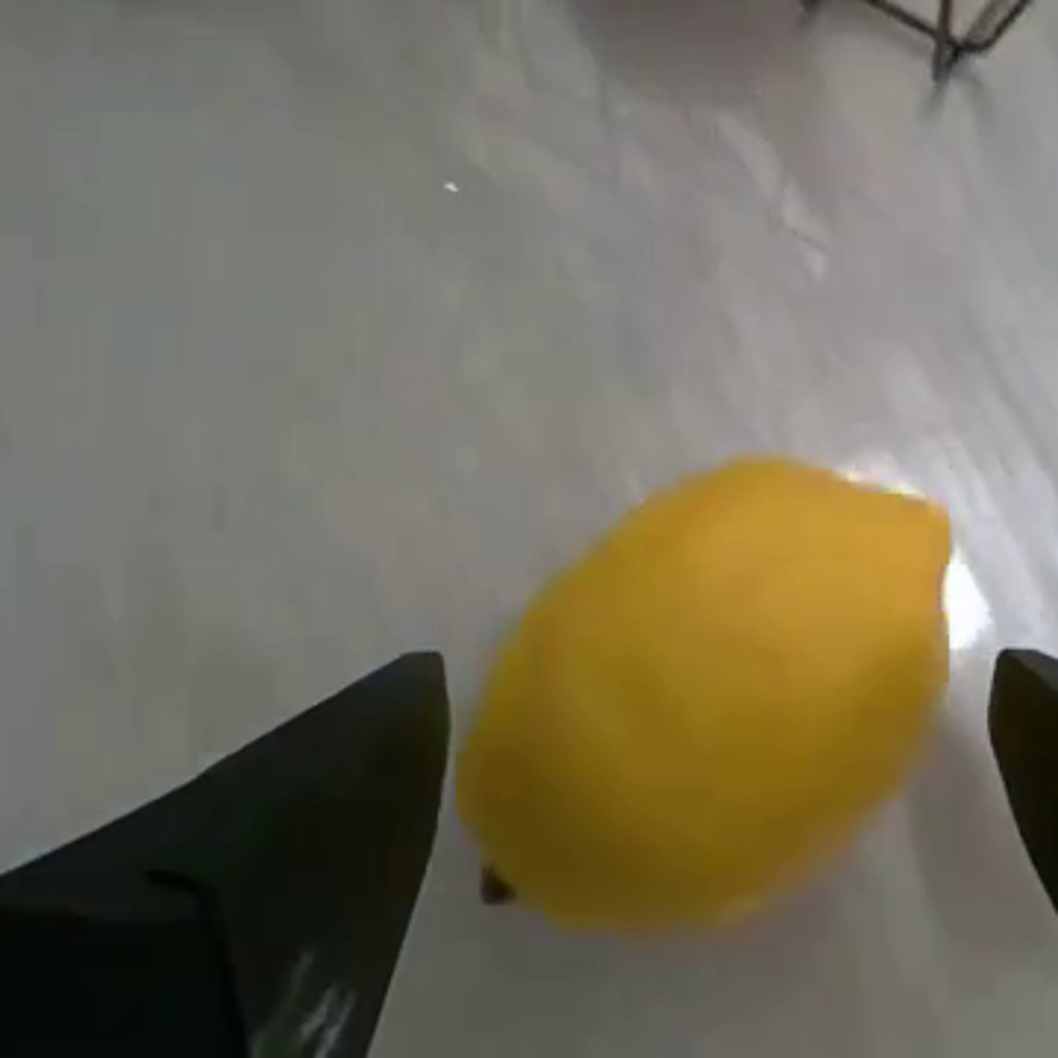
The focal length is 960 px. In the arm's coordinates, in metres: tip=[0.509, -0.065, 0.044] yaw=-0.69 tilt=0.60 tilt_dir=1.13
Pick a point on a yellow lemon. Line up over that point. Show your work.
Yellow lemon: at (715, 686)
Spot straight below the gripper: (722, 696)
Error right in the image ≈ 0.000 m
Error up in the image ≈ 0.000 m
Image right, in the arm's axes = (cos(yaw), sin(yaw)) = (cos(-0.69), sin(-0.69)) = (0.771, -0.637)
Image up, in the arm's axes = (-sin(yaw), cos(yaw)) = (0.637, 0.771)
Move = error right × image right + error up × image up = 0.000 × (0.771, -0.637) + 0.000 × (0.637, 0.771) = (0.000, 0.000) m
New position = tip + move = (0.509, -0.065) + (0.000, 0.000) = (0.509, -0.065) m
Distance to move = √(0.000² + 0.000²) = 0.000 m
Lined up before moving (within 0.02 m)? 0.000 < 0.02, so yes
